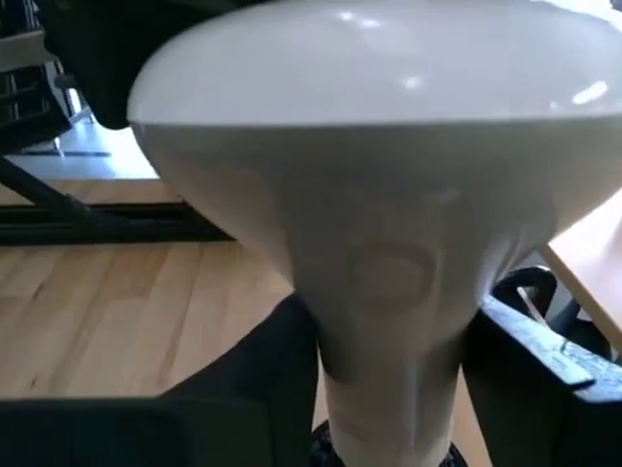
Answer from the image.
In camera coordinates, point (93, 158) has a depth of 250.6cm.
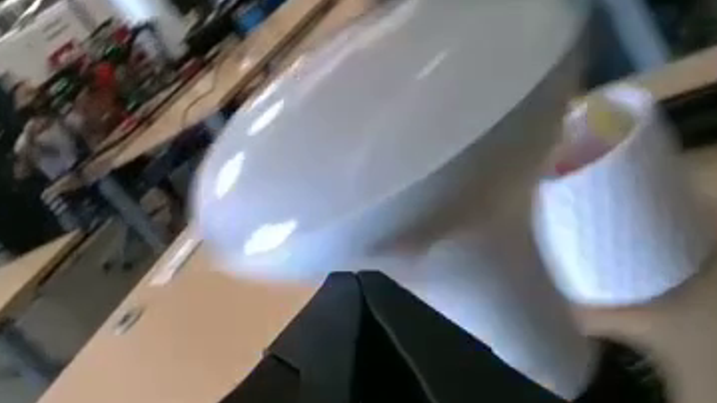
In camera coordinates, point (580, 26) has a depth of 13.1cm.
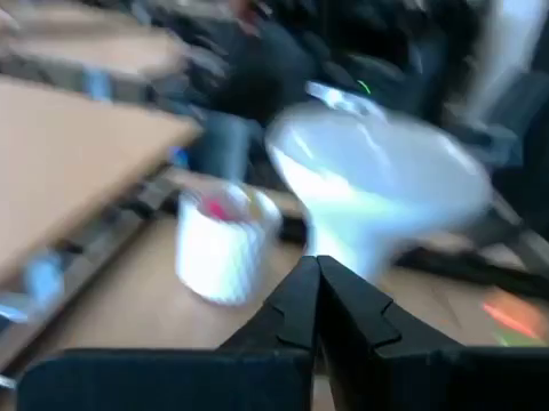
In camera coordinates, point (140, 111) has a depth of 120.0cm.
